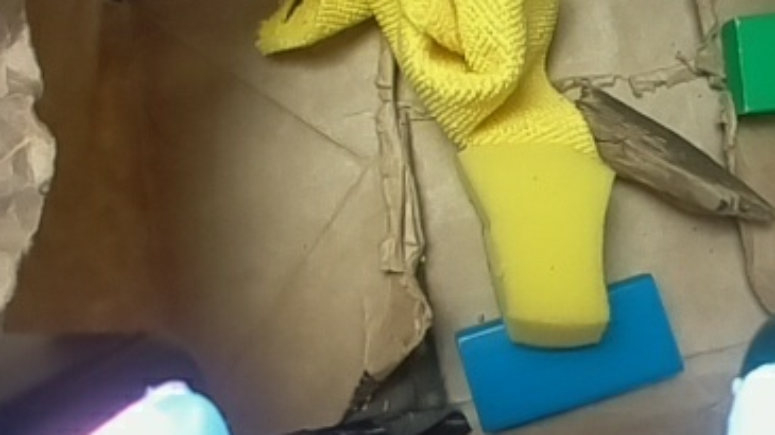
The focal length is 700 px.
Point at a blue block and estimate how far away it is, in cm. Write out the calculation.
Location: (521, 383)
Edge pixels: (470, 384), (667, 323)
Span in the image = sqrt((667 - 470)^2 + (384 - 323)^2) = 206 px
Real span: about 5.9 cm
Distance from the camera = focal length * real span / span in the image = 700 * 5.9 / 206 = 20.0 cm
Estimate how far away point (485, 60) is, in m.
0.191
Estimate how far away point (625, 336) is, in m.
0.199
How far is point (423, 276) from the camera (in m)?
0.221
